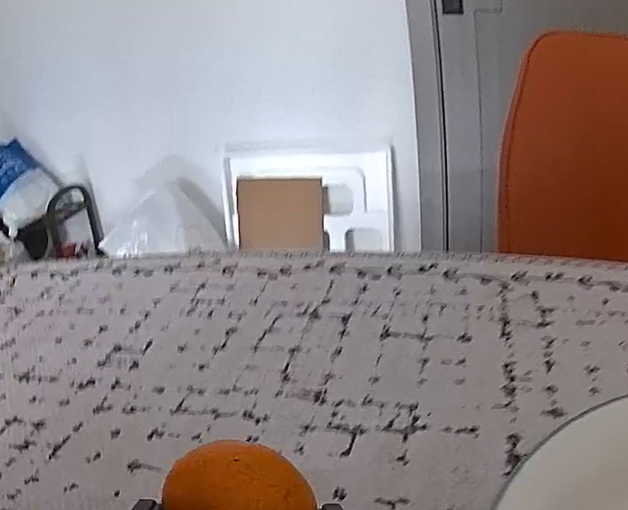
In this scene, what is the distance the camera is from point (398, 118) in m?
1.62

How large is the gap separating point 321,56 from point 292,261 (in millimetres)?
1271

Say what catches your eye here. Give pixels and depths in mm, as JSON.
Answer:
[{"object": "white plate", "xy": [597, 432], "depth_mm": 197}]

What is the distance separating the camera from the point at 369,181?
1.67 metres

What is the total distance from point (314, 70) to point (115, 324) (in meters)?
1.36

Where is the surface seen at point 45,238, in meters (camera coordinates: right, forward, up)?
(-0.855, 1.864, 0.075)

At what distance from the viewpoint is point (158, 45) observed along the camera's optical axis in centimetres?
167.5

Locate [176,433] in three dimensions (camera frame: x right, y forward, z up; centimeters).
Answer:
(-6.2, 26.6, -8.0)

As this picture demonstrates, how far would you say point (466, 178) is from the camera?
1.62 m

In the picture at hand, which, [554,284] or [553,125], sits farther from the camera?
[553,125]

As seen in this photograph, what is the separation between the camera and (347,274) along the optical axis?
1.376 feet

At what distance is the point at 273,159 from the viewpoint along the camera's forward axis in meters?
1.70

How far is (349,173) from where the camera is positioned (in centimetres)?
167.0

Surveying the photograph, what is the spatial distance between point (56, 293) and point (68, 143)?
1.58 metres

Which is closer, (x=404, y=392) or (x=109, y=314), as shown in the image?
(x=404, y=392)

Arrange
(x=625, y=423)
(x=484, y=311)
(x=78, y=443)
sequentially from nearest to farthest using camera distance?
(x=625, y=423) < (x=78, y=443) < (x=484, y=311)

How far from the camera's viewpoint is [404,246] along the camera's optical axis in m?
1.73

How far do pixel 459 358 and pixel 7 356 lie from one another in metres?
0.27
